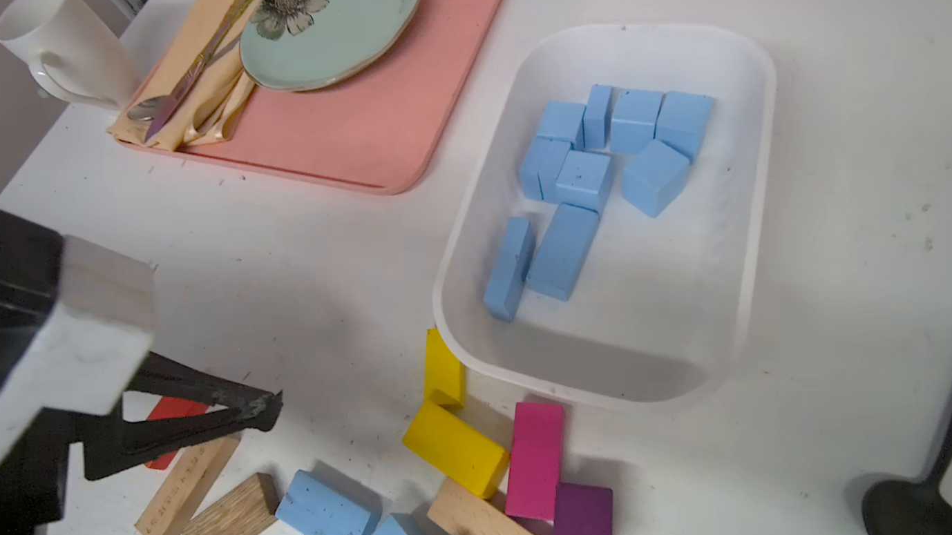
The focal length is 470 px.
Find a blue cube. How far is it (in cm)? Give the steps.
Location: (660, 168)
Edge pixels: (633, 159), (676, 195)
Size in the image = √((676 - 633)² + (195 - 159)²) = 56 px
Actual size ≈ 3.6 cm
Depth = focal length · actual size / size in the image = 470 · 3.6 / 56 = 30.2 cm
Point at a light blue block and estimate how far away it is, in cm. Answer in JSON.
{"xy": [315, 510], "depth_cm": 28.6}
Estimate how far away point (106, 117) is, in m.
0.53
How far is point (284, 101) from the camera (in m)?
0.47
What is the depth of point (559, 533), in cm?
23.8
